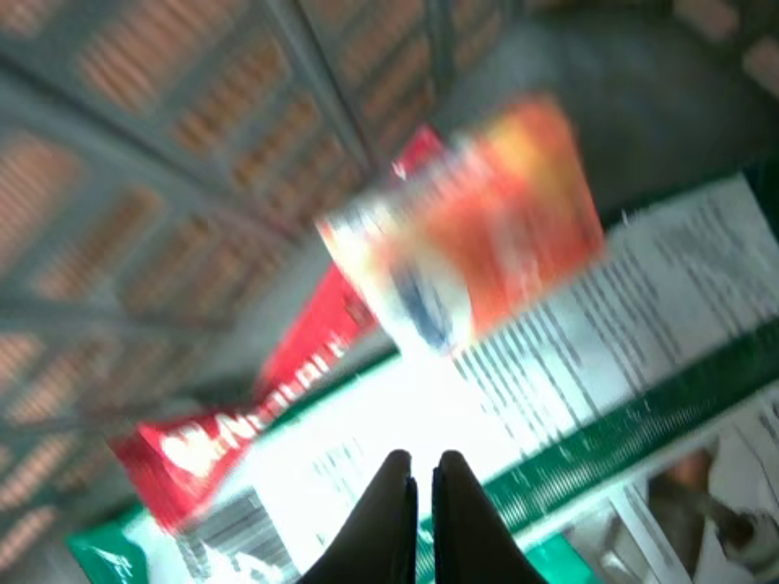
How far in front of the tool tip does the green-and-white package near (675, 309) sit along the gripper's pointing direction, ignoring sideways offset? About 8.4 cm.
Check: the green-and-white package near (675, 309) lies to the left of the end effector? Nope.
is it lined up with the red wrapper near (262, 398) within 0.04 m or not Nope.
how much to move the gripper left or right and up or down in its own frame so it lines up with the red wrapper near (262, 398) Left 5.2 cm and down 3.8 cm.
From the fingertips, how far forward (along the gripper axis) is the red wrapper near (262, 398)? About 7.3 cm.
